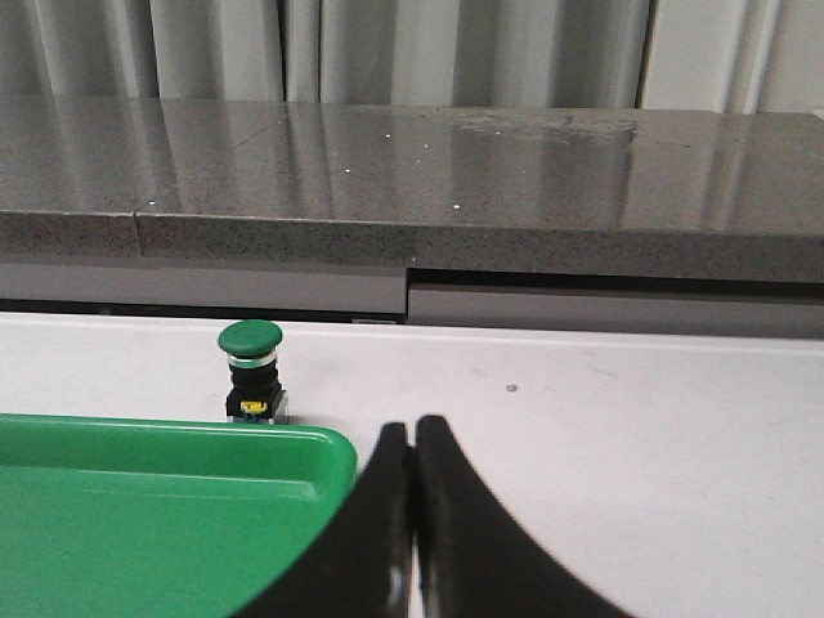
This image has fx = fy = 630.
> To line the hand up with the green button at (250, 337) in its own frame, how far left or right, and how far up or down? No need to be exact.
It's 10 centimetres to the left and 9 centimetres down.
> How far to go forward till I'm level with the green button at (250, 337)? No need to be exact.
Close to 25 centimetres.
